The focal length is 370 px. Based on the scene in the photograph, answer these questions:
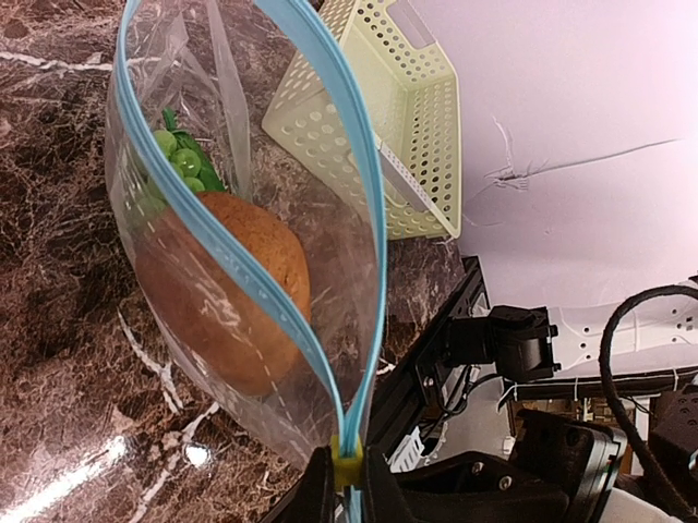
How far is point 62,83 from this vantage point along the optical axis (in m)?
0.162

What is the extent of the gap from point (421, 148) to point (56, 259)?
0.400 meters

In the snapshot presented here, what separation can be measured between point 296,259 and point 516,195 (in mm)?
536

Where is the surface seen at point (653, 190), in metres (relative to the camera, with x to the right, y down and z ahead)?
(0.495, -0.114, 0.436)

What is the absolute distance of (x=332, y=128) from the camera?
10.33 inches

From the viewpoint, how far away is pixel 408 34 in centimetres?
43.1

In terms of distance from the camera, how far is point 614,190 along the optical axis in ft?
1.558

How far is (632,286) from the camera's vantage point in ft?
1.710

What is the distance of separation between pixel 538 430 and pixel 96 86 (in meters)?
0.304

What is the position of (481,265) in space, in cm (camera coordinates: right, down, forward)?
(26.0, 0.5, 65.3)

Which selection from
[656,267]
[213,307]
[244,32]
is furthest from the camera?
[656,267]

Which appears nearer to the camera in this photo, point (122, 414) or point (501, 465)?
point (501, 465)

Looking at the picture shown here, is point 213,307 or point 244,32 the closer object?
point 213,307

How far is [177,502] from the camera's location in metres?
0.183

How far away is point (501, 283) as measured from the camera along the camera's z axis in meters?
0.648

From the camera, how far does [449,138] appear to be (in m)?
0.419

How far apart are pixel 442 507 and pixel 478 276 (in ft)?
1.887
